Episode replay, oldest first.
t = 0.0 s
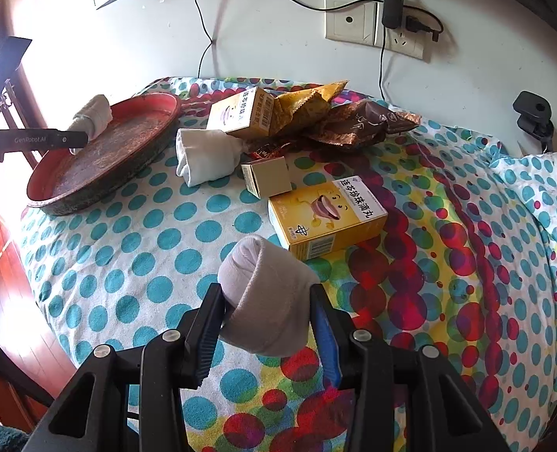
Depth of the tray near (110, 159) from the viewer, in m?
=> 0.308 m
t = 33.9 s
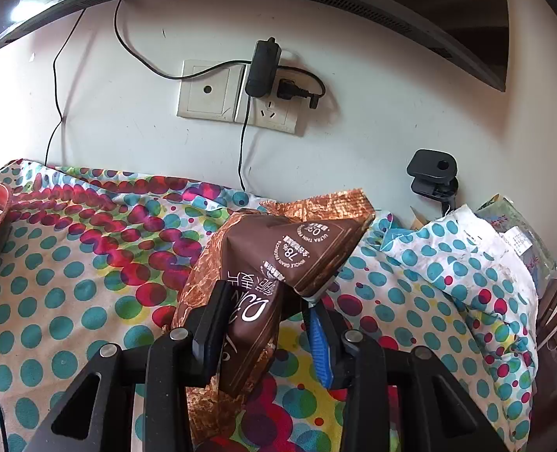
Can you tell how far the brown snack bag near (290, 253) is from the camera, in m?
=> 0.092 m
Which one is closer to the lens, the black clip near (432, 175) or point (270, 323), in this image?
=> point (270, 323)
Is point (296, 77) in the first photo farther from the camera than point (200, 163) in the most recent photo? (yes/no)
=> yes
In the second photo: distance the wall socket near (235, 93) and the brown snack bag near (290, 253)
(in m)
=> 0.272 m
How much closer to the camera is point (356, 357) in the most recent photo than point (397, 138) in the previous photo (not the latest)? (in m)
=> 0.235 m
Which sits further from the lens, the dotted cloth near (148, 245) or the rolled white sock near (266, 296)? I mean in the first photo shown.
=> the dotted cloth
